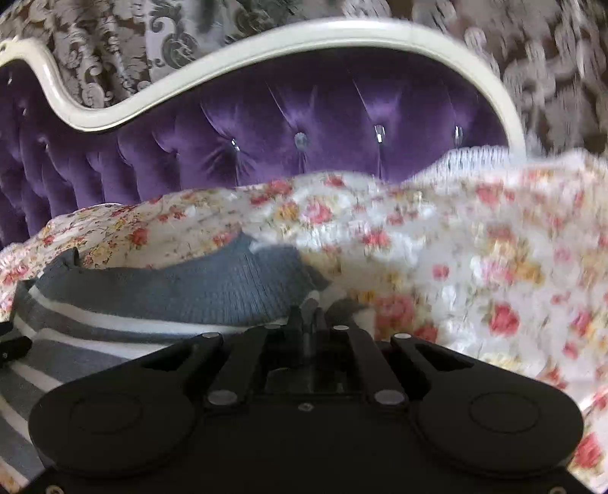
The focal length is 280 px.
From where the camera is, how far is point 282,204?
0.270 m

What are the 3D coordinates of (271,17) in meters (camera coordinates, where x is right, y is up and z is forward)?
(-0.045, 0.279, 0.254)

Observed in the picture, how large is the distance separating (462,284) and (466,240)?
0.162 feet

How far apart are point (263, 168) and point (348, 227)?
0.506ft

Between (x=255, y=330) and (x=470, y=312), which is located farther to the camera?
(x=470, y=312)

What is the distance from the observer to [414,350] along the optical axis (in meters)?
0.076

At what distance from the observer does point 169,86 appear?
32.0cm

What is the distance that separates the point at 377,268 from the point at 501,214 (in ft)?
0.450

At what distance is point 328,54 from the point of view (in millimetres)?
267

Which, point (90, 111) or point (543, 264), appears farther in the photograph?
point (90, 111)

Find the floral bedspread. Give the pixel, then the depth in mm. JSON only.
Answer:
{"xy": [475, 247], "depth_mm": 183}

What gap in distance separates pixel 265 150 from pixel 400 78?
17.9cm

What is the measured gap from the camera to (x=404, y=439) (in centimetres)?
4.3

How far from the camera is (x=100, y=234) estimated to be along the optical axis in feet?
0.963

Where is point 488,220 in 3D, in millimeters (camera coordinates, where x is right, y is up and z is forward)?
(155, 25, 207)

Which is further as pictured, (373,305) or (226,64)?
(226,64)

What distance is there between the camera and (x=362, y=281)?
0.579 ft

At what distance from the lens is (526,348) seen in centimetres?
11.1
